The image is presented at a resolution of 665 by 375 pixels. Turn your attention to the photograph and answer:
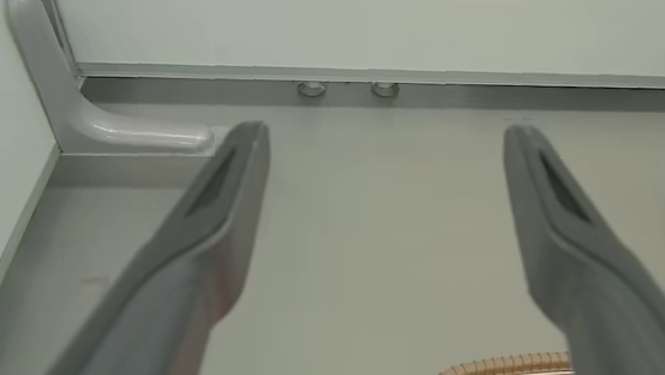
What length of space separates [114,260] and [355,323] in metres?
0.250

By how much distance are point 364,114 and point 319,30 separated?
15.1 cm

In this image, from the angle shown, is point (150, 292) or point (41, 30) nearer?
point (150, 292)

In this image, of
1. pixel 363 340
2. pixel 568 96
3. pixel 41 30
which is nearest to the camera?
pixel 41 30

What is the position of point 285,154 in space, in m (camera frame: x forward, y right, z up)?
(0.719, -0.054, 0.042)

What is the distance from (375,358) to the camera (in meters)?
0.558

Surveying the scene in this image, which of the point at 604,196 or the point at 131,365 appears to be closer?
the point at 131,365

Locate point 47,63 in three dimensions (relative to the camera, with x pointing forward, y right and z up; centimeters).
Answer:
(53.0, -25.4, 11.3)

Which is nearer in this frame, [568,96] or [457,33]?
[457,33]

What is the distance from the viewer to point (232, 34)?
0.665m

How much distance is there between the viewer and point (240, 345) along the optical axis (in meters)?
0.564

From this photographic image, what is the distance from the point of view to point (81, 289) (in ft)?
1.955

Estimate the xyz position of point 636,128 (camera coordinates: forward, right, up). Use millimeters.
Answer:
(773, 421, 81)

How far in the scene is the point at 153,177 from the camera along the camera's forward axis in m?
0.683

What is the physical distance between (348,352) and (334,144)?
0.269 meters

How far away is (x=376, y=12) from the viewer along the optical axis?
64.6 centimetres

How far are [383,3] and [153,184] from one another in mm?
332

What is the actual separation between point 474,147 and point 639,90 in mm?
299

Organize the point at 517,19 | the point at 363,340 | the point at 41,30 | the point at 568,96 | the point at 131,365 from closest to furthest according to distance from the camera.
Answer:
the point at 131,365 < the point at 41,30 < the point at 363,340 < the point at 517,19 < the point at 568,96

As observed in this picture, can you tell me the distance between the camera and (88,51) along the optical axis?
2.221ft

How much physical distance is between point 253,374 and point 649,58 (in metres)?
0.599

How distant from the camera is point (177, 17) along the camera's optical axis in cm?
64.5

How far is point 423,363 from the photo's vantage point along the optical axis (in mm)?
556
